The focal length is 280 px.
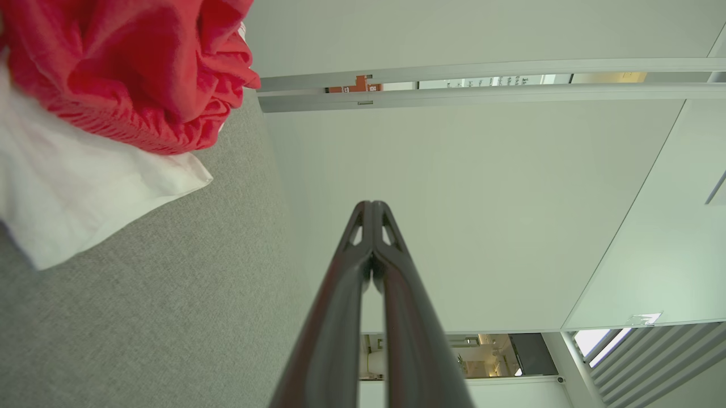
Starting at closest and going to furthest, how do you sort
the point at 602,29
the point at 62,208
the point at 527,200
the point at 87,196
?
the point at 62,208 < the point at 87,196 < the point at 602,29 < the point at 527,200

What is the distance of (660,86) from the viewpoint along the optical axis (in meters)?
0.566

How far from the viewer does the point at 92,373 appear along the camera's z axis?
0.433 ft

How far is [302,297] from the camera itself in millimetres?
471

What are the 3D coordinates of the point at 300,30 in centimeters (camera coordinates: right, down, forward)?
(-12.7, -33.3, 55.3)

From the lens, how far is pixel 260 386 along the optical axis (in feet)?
0.990

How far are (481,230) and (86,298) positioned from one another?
2.744 feet

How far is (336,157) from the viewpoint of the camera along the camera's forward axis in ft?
2.315

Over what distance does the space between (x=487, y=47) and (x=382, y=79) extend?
0.218 metres

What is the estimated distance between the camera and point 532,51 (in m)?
0.548

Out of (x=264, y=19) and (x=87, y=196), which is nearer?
(x=87, y=196)

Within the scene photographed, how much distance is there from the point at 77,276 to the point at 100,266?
0.039 ft

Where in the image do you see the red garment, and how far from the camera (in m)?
[125, 68], 0.120 m

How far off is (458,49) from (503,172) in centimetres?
32.4

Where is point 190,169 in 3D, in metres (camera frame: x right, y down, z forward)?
(-0.118, -0.017, 0.187)

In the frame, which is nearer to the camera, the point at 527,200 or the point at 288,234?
the point at 288,234

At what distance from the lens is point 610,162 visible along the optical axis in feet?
2.169

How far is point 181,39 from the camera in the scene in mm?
113
